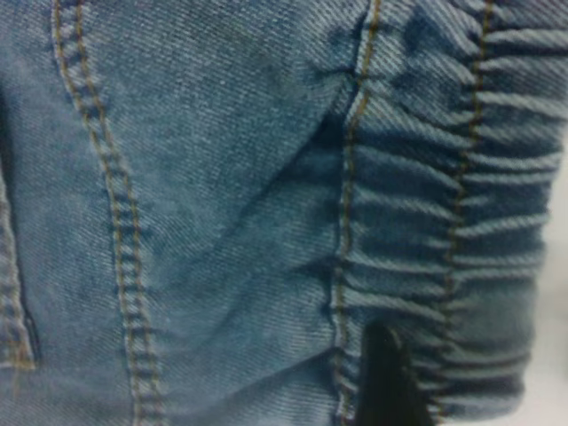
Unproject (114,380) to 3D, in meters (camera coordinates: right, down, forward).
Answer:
(-0.048, 0.047, 0.157)

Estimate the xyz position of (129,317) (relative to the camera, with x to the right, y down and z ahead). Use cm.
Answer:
(-4.2, 2.8, 15.0)

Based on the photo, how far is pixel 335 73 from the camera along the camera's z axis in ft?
0.39

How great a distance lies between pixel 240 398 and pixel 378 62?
0.09 m

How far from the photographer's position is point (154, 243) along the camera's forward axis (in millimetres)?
143

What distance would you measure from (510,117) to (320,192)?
0.140 feet

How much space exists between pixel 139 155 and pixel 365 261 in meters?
0.06

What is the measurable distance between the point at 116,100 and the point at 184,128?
0.79 inches

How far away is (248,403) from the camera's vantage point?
143 millimetres

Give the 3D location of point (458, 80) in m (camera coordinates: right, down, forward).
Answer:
(0.036, -0.028, 0.110)

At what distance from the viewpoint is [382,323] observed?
0.12m

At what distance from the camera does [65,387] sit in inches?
6.49

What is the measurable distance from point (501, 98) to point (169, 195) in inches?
3.16

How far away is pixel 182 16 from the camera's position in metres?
0.13

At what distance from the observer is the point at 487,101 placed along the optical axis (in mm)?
109

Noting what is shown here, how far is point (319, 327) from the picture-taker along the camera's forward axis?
130 millimetres

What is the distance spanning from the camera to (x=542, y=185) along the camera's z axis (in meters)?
0.11
